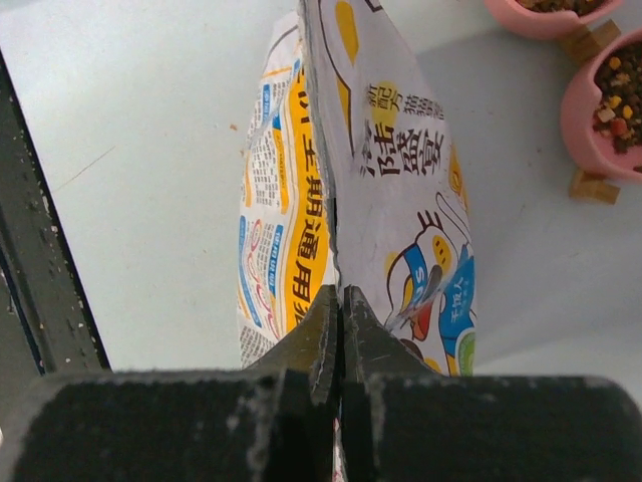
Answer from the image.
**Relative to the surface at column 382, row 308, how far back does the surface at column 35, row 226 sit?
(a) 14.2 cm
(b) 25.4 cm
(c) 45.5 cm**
b

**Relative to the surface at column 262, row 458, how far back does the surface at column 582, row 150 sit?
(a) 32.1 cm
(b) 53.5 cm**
a

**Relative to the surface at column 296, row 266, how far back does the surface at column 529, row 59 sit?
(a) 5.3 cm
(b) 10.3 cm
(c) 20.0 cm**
c

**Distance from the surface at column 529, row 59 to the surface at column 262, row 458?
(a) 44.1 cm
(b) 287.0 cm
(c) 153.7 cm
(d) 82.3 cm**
a

